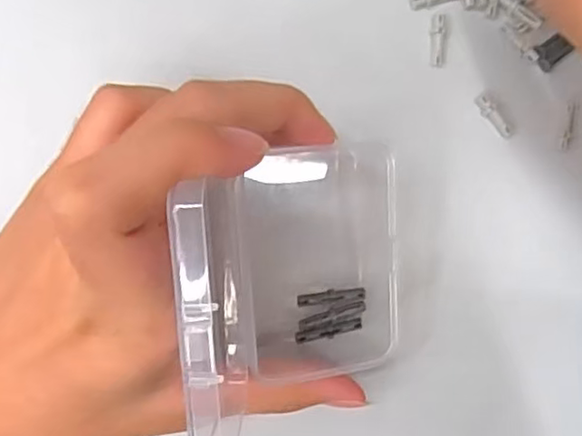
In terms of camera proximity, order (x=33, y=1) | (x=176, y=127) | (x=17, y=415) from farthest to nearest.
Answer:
(x=33, y=1) → (x=17, y=415) → (x=176, y=127)

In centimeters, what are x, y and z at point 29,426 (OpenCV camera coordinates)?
(-7.1, 5.8, 17.9)

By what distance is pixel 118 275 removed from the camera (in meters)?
0.14

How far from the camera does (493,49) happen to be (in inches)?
9.13

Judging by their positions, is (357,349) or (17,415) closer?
(17,415)

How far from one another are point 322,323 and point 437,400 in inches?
2.23

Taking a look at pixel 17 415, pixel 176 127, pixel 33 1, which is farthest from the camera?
pixel 33 1

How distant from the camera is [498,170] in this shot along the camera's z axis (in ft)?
0.76

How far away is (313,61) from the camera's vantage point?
231 mm

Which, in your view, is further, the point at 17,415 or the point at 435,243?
the point at 435,243

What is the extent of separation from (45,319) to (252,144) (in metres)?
0.07

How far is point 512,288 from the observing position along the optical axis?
233 mm

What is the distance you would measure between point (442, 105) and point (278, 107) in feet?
0.28

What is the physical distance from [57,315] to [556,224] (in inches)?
6.96

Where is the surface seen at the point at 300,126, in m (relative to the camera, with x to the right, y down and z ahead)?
(0.003, -0.027, 0.182)

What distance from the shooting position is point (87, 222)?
12.8cm

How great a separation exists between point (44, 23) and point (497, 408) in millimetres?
216

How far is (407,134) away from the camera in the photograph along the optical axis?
0.23m

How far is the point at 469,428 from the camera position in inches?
9.24

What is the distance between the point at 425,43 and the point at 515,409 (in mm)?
145

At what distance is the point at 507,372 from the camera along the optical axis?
235 millimetres

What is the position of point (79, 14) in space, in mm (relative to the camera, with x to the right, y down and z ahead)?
(-72, -70, 223)
